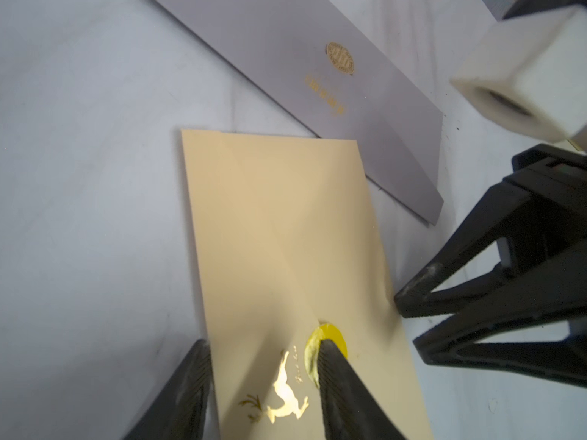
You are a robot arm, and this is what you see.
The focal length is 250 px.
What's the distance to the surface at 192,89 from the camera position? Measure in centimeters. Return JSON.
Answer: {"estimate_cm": 11.7}
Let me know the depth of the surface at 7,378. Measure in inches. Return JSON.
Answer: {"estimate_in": 2.7}
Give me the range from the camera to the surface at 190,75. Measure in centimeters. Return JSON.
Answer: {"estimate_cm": 11.8}
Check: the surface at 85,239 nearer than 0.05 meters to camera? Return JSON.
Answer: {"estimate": false}
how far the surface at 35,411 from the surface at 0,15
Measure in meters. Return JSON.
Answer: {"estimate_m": 0.132}
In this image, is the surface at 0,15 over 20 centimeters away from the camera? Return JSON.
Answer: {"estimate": false}
